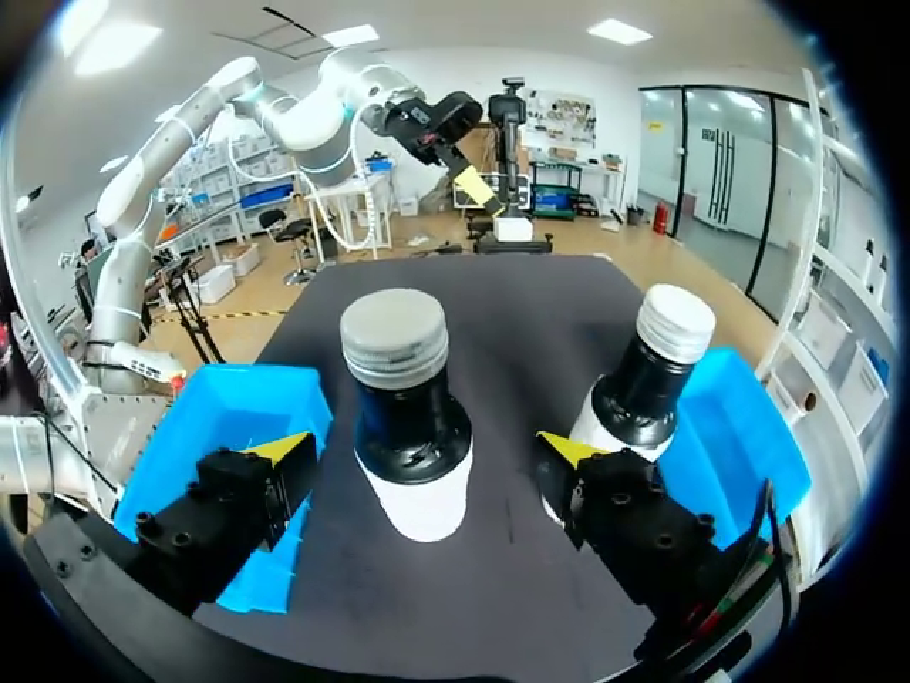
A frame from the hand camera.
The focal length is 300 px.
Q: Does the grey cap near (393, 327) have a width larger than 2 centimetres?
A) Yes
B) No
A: A
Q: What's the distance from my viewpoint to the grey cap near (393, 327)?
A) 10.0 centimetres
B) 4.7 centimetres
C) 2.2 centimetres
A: A
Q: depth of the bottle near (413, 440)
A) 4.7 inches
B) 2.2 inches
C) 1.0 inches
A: A
